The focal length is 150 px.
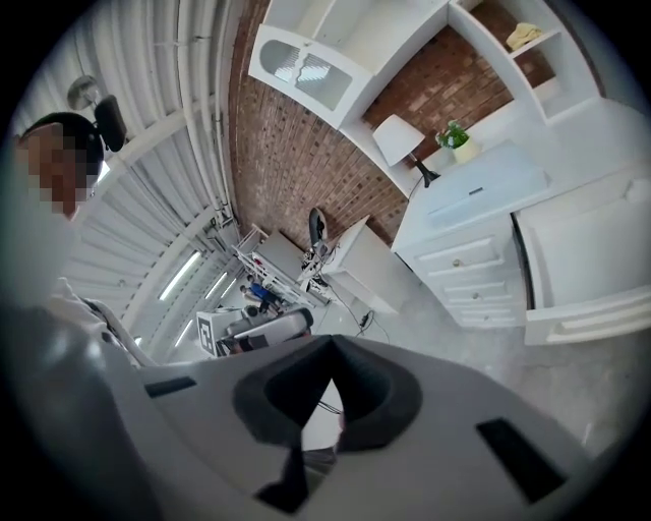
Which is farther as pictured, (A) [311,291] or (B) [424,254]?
(A) [311,291]

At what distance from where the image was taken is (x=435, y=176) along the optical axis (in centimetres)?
59.9

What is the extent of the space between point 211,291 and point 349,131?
5794 mm

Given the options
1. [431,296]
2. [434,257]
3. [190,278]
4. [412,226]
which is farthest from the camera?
[190,278]

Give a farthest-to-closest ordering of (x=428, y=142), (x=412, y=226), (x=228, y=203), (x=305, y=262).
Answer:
(x=228, y=203) → (x=305, y=262) → (x=428, y=142) → (x=412, y=226)

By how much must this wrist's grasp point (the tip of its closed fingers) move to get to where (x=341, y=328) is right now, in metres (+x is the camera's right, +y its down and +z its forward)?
(0.112, 0.785, 1.695)

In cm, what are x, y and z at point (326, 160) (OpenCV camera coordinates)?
(-5.5, -81.2, 110.6)

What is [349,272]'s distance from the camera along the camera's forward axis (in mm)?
1110

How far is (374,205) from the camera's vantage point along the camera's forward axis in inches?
48.10

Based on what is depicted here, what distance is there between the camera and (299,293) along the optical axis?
2.729 meters

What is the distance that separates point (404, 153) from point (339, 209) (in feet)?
3.218

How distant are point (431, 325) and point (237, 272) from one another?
5684 millimetres

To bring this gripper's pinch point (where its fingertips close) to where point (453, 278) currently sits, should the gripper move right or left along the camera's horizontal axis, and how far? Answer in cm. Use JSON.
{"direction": "right", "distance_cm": 47.0}

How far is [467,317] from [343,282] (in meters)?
0.951

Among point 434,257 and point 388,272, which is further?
point 388,272

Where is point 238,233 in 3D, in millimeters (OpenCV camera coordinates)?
(-2570, -740, 3751)

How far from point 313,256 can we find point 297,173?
0.841 meters

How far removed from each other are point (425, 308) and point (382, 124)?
1214 millimetres

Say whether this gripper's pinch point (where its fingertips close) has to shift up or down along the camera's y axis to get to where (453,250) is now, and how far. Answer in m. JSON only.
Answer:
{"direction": "up", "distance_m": 0.084}

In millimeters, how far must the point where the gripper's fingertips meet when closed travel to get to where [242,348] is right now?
134

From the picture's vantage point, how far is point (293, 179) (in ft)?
4.773

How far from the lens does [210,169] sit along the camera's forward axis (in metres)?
1.495

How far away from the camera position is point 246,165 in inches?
62.77

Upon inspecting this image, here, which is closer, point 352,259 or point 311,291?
point 352,259

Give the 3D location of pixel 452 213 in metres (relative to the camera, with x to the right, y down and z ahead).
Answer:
(0.321, -0.128, 0.341)

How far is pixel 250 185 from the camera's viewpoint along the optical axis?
6.283ft

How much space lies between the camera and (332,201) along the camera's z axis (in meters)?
1.456
